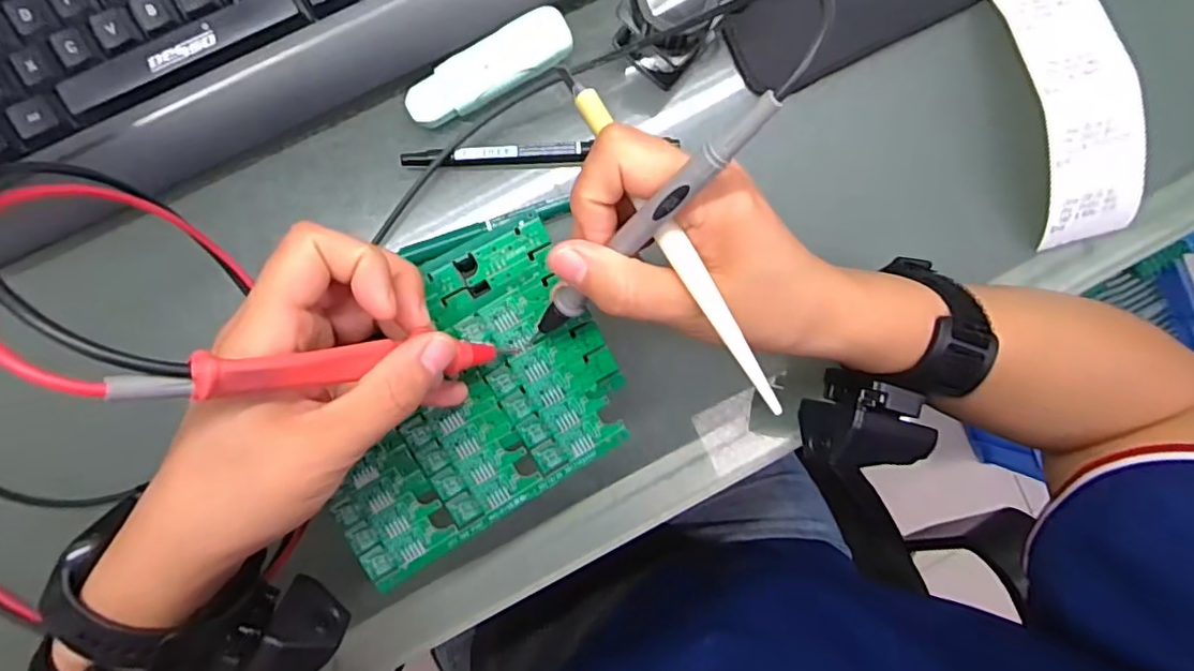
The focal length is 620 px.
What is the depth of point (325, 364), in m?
0.205
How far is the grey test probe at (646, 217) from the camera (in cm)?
22.3
